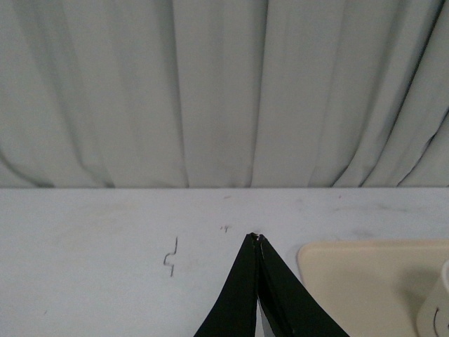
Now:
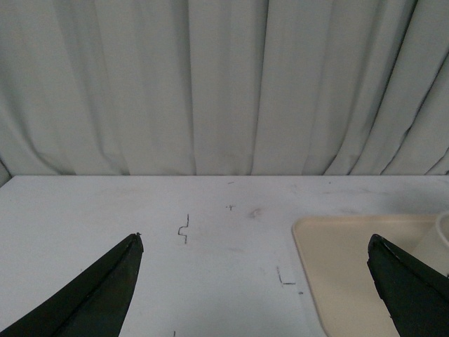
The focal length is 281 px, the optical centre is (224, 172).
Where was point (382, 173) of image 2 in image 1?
[399, 185]
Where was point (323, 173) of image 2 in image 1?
[332, 185]
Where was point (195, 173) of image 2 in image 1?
[187, 185]
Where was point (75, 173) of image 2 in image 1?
[54, 186]
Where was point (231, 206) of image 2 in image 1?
[226, 226]
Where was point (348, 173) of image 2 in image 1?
[360, 185]
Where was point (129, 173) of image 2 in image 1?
[114, 186]
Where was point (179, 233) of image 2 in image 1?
[165, 262]
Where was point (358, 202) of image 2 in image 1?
[372, 222]
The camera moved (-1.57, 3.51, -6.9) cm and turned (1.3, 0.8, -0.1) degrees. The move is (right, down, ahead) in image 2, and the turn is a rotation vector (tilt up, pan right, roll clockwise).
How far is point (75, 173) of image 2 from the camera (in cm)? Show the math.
Match in image 1: (54, 186)
Lens distortion: small
Corrected for the turn = (54, 186) rotated by (-1.3, -0.8, 0.1) degrees = (48, 192)
Shift in x = 48 − 75 = -27 px
Pixels from centre = 48 − 224 = -176 px
Depth = (focal length × move right − pixels from centre × move ahead) / shift = (281 × (-1.57) − (-176) × (-6.9)) / (-27) = (-441.17 − 1214.4) / (-27) = -1655.57 / (-27) = 61.3 cm
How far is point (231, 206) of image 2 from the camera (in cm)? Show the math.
Match in image 1: (226, 226)
Lens distortion: small
Corrected for the turn = (226, 226) rotated by (-1.3, -0.8, 0.1) degrees = (222, 233)
Shift in y = 233 − 206 = 27 px
Pixels from centre = 233 − 172 = 61 px
Depth = (focal length × move down − pixels from centre × move ahead) / shift = (281 × 3.51 − 61 × (-6.9)) / 27 = (986.31 − (-420.9)) / 27 = 1407.21 / 27 = 52.1 cm
